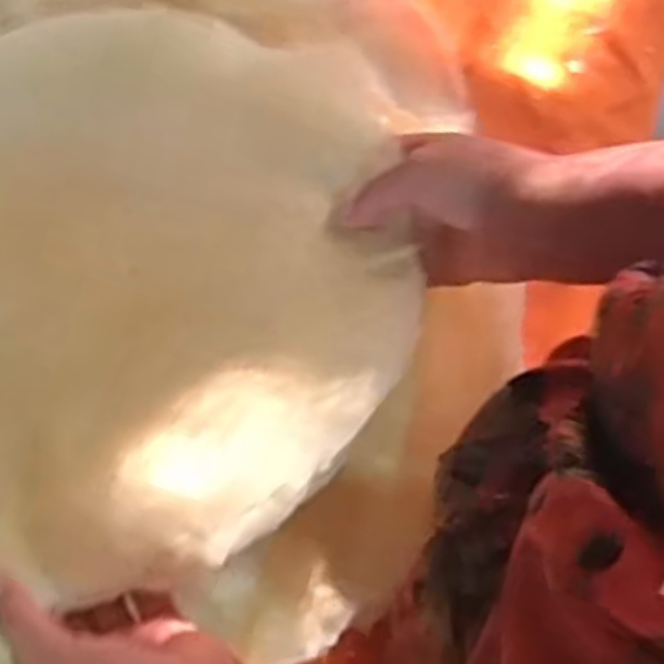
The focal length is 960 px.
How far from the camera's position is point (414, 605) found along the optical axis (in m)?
0.478

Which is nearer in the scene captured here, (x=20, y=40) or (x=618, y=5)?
(x=20, y=40)

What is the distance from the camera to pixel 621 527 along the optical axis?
0.292 meters

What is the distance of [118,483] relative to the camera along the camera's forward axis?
1.581ft

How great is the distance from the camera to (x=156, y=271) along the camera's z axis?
0.538 meters

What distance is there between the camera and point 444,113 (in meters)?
0.679

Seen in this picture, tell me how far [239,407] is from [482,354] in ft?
0.517

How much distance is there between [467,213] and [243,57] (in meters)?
0.198

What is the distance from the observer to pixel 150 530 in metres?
0.465

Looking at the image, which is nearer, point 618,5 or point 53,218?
point 53,218

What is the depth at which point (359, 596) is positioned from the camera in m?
0.551

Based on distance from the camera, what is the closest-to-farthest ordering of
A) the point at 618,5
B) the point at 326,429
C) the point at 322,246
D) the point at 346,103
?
the point at 326,429 → the point at 322,246 → the point at 346,103 → the point at 618,5

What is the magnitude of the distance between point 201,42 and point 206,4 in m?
0.085

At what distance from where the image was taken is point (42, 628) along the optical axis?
415mm

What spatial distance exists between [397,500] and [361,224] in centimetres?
15.8

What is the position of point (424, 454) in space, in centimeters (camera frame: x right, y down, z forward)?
(5.0, 6.8, 57.1)

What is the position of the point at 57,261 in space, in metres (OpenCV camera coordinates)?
(-0.162, -0.041, 0.547)

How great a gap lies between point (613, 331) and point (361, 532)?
0.258 meters

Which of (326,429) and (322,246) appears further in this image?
(322,246)

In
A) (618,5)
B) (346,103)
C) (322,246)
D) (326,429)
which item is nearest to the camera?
(326,429)

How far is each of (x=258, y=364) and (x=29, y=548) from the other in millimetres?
148

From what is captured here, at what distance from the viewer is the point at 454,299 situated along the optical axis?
0.570 metres

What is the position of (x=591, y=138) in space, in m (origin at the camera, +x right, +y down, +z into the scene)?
(0.175, -0.135, 0.691)
